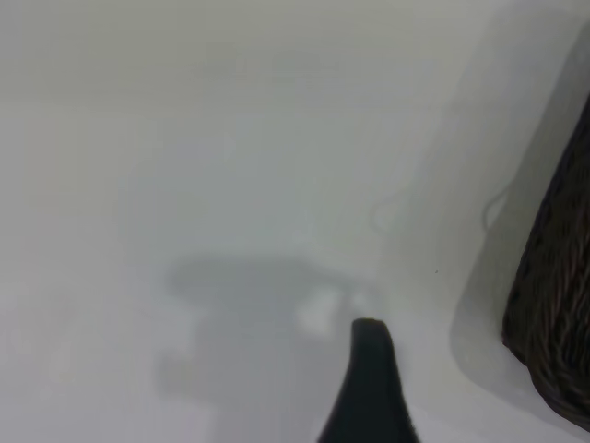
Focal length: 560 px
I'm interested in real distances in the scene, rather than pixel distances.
- I'd like to know the distance between pixel (330, 232) and pixel (572, 262).
- about 15.5 cm
- In this picture, how far from the camera is pixel (190, 140)?
- about 40.1 cm
- Estimate the camera's range to pixel (50, 115).
- about 39.9 cm
- How far off is pixel (474, 118) from pixel (53, 108)?
- about 29.9 cm
- i need the depth for pixel (447, 328)
- about 38.8 cm
- is pixel (572, 262) closer than 50 cm to the camera
- yes
- Range to pixel (474, 118)?
- about 41.3 cm
